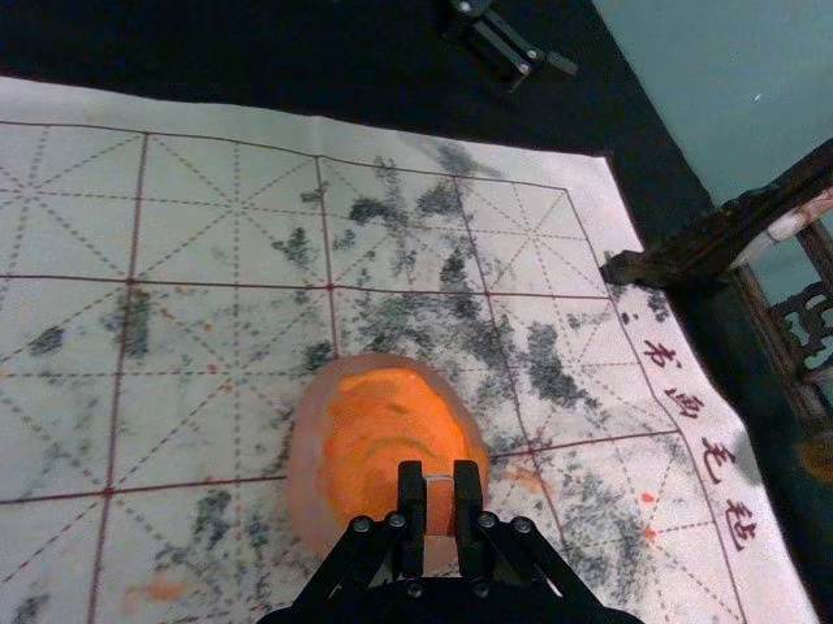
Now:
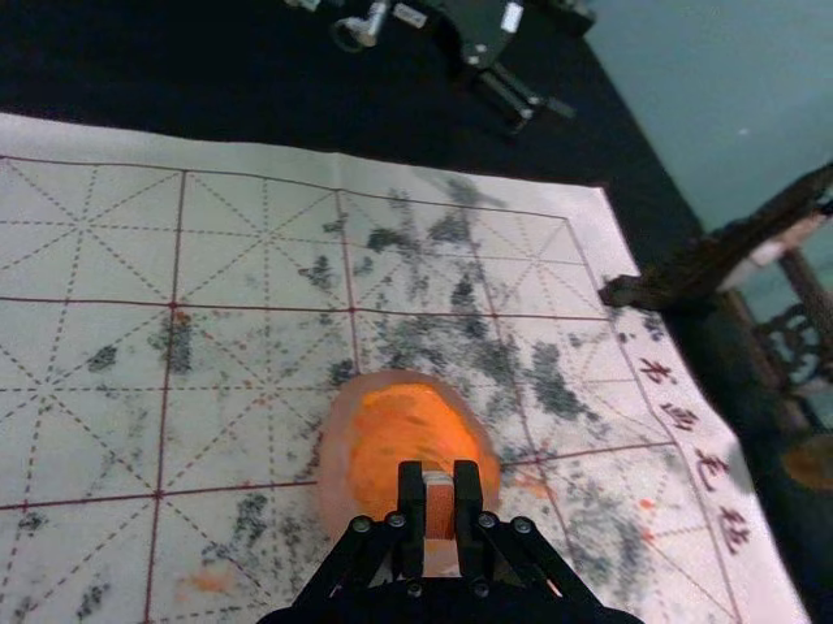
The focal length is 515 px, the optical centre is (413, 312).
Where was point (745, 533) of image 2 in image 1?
[752, 528]
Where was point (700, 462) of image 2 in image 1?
[706, 452]
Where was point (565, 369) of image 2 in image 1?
[563, 352]
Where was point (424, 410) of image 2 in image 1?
[408, 396]
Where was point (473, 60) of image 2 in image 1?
[464, 7]
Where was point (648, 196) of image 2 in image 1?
[654, 167]
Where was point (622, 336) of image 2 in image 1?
[625, 316]
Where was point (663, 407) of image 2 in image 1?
[667, 393]
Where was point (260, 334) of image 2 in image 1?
[228, 314]
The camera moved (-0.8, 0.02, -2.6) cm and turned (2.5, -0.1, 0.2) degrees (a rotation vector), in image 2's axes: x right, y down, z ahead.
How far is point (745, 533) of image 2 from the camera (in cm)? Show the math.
Same point in image 1: (752, 528)
Lens distortion: small
Without the rotation = (752, 528) rotated by (-2.5, 0.1, -0.2) degrees = (761, 554)
Parallax in y = 554 − 533 = 21 px
Pixels from centre = 554 − 312 = 242 px
Depth = (focal length × move down − pixels from centre × move ahead) / parallax = (515 × 0.02 − 242 × (-2.6)) / 21 = (10.3 − (-629.2)) / 21 = 639.5 / 21 = 30.5 cm
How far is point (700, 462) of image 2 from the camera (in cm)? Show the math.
Same point in image 1: (706, 452)
Lens distortion: small
Without the rotation = (706, 452) rotated by (-2.5, 0.1, -0.2) degrees = (712, 476)
Parallax in y = 476 − 462 = 14 px
Pixels from centre = 476 − 312 = 164 px
Depth = (focal length × move down − pixels from centre × move ahead) / parallax = (515 × 0.02 − 164 × (-2.6)) / 14 = (10.3 − (-426.4)) / 14 = 436.7 / 14 = 31.2 cm
